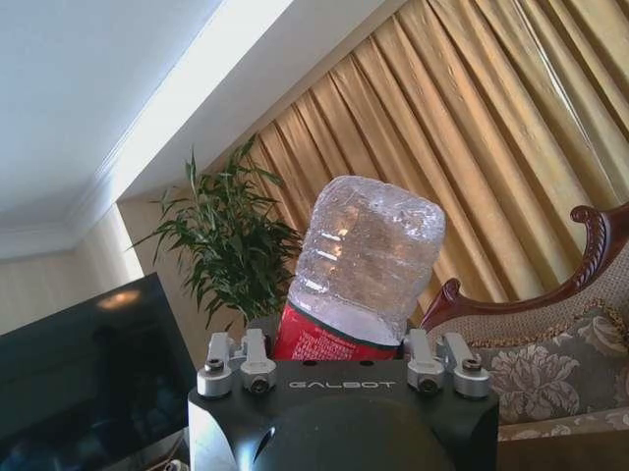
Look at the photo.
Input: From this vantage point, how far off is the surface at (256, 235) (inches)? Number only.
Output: 84
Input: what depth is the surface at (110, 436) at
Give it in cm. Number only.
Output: 213
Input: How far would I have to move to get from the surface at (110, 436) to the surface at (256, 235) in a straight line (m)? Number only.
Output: 1.39
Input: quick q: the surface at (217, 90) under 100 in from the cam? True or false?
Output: True
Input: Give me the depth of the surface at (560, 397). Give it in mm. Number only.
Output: 1209
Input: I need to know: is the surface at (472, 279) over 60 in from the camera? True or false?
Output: True
